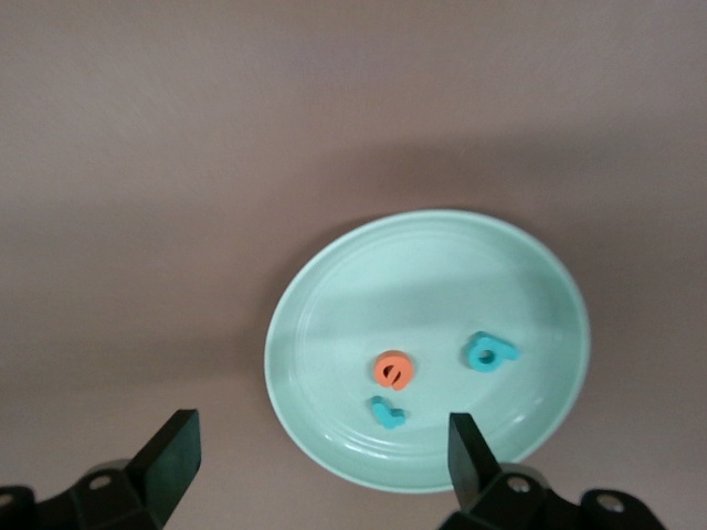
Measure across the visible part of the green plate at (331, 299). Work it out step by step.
Actual span ≈ 19.6 cm
Edges: (275, 410), (577, 288)
Span in pixels = √((577 - 275)² + (410 - 288)²) = 326 px
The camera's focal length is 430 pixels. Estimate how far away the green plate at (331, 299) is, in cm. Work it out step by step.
Distance from the camera = focal length · actual span / span in pixels = 430 · 19.6 / 326 = 25.9 cm
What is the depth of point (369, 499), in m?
0.331
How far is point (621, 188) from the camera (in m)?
0.253
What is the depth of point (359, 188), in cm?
25.0
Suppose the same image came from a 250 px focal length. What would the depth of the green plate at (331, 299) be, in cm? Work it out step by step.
Distance from the camera = focal length · actual span / span in pixels = 250 · 19.6 / 326 = 15.0 cm
